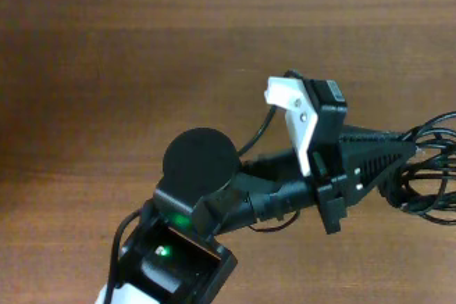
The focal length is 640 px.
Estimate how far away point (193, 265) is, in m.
0.519
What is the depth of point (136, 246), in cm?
52.3
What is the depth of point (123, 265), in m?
0.511
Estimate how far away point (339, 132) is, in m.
0.560
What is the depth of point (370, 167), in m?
0.593
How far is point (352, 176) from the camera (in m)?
0.569
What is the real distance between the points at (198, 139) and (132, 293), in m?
0.134
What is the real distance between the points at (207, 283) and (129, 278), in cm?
6.2
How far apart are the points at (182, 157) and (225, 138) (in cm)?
3.5
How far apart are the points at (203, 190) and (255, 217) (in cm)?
9.3
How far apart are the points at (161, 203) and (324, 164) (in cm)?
13.9
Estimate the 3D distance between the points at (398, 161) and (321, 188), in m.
0.097
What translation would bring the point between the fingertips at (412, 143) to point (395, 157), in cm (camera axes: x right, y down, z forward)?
-1.6, 1.3, -0.4
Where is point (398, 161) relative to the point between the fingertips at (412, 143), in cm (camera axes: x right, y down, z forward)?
-1.3, 1.7, 0.0
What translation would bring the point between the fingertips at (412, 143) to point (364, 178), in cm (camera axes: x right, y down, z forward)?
-4.3, 3.2, 0.1
